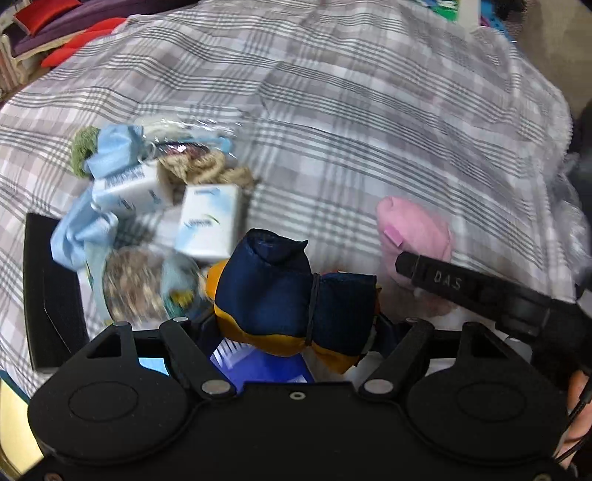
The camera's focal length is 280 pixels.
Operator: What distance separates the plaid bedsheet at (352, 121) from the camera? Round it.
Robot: It's 13in away.
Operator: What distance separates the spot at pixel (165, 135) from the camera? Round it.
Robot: It's 10in away.
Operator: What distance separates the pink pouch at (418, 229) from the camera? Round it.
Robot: It's 8in away.
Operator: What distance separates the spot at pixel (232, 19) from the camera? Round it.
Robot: It's 15in away.
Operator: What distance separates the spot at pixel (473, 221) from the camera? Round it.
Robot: It's 12in away.
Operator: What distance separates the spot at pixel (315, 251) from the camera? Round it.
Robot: It's 10in away.
